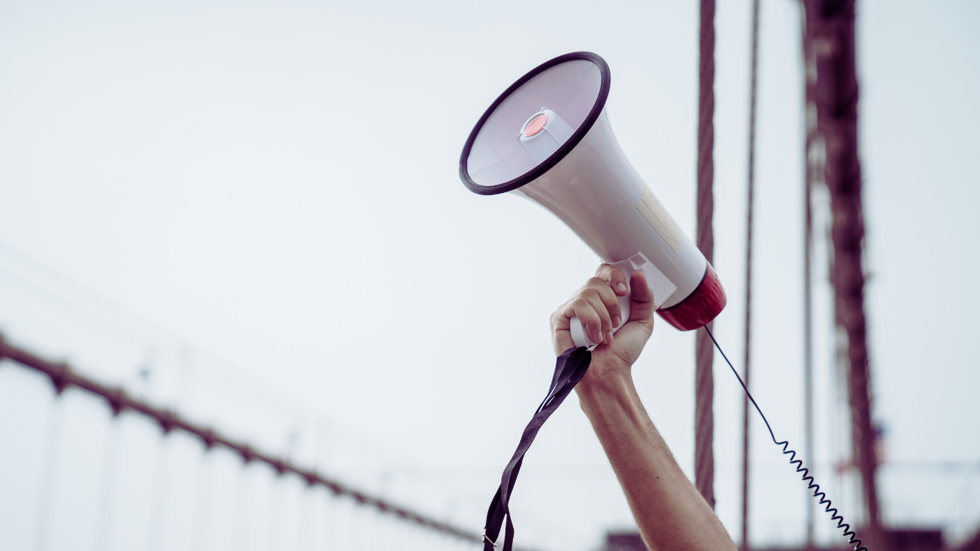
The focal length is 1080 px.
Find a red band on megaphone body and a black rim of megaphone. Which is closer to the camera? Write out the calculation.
Red band on megaphone body: at (698, 304), depth ~ 121.8 cm
Black rim of megaphone: at (559, 150), depth ~ 105.2 cm
Compare the depths: 105.2 < 121.8
Closer: black rim of megaphone
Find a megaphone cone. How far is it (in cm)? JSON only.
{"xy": [589, 184], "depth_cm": 108.3}
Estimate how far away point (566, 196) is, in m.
1.093
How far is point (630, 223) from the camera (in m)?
1.127
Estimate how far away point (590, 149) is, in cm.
106.4
